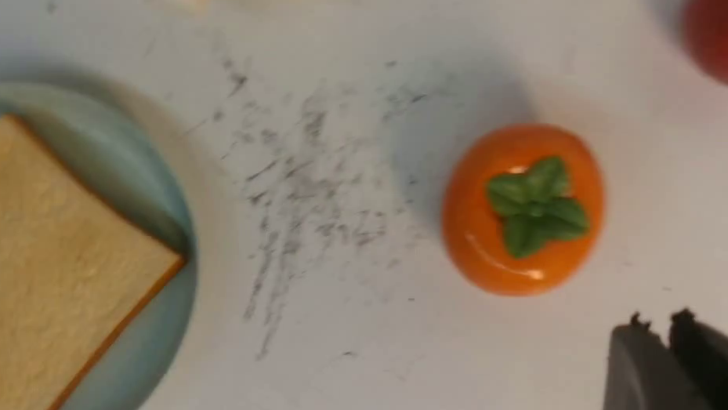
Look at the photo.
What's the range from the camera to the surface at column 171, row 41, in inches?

15.6 inches

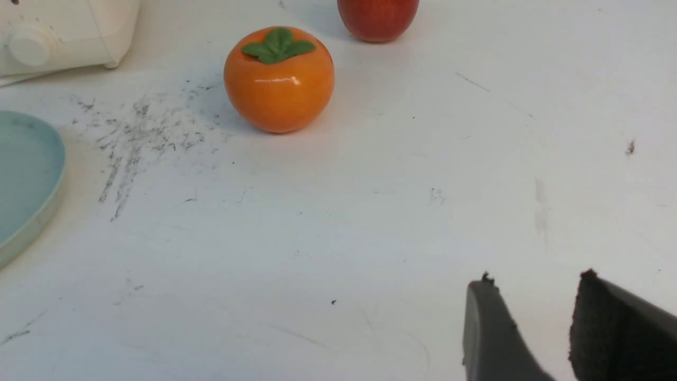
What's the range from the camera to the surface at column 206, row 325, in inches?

10.0 inches

